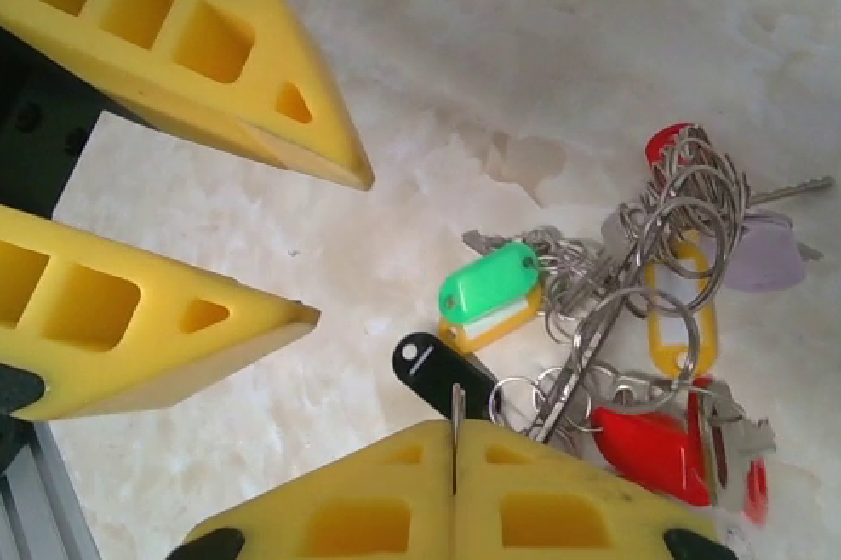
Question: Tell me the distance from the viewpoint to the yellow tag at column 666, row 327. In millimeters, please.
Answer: About 230 millimeters from the camera.

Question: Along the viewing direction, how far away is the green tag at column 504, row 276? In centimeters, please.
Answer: That's 24.5 centimeters.

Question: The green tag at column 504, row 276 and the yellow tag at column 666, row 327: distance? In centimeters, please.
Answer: That's roughly 5.9 centimeters.

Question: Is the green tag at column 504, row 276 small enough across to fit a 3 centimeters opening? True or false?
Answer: True.

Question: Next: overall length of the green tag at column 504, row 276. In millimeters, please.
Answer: Roughly 42 millimeters at its longest.

